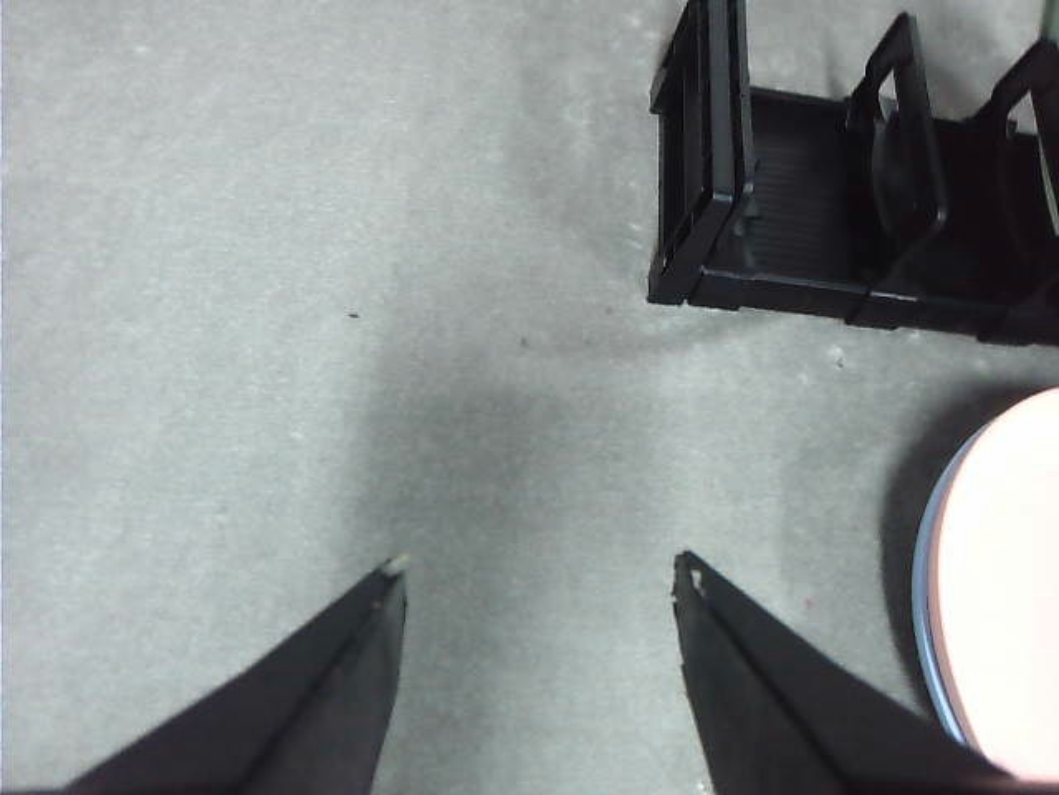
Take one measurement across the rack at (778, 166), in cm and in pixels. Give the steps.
True size ≈ 12.3 cm
Edge pixels: (846, 322), (867, 61)
Apparent size = √((867 - 846)² + (322 - 61)²) = 262 px
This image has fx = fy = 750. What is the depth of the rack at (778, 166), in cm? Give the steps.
Distance = focal length · true size / apparent size = 750 · 12.3 / 262 = 35.2 cm
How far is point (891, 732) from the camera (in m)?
0.073
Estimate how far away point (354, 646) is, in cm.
9.6
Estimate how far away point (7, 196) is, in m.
0.311
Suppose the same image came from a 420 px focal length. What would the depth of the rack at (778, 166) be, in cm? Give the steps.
Distance = focal length · true size / apparent size = 420 · 12.3 / 262 = 19.7 cm
